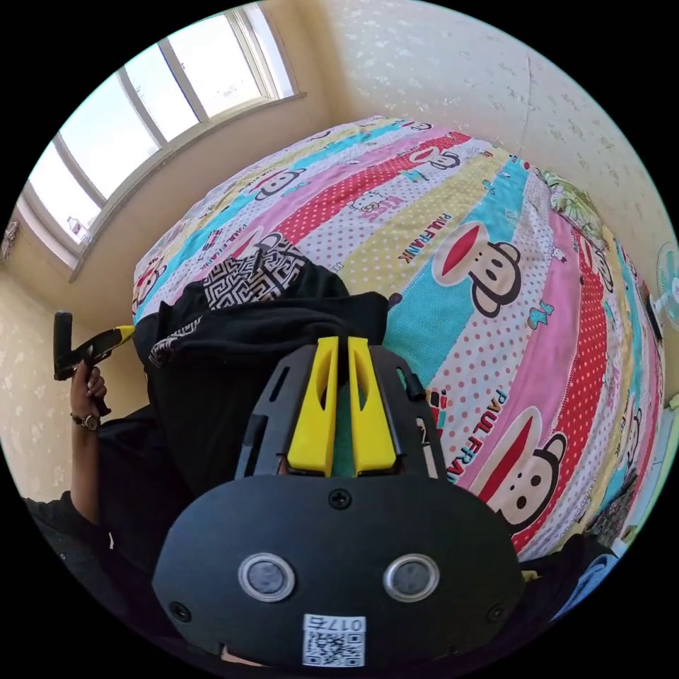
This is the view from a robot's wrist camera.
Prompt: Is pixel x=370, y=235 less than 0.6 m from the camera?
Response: yes

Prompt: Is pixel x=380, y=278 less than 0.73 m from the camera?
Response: yes

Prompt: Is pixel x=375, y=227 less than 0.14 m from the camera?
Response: no

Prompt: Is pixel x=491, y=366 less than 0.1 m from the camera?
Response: no

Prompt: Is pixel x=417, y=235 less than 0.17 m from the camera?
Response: no

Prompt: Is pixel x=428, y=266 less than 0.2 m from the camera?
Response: no

